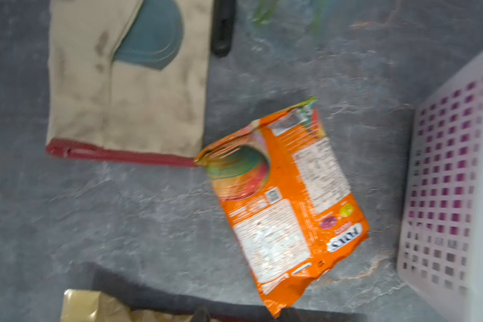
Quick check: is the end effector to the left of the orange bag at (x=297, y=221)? Yes
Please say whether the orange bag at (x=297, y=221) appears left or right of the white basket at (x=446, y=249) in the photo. Left
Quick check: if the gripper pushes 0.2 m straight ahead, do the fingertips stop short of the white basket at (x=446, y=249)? No
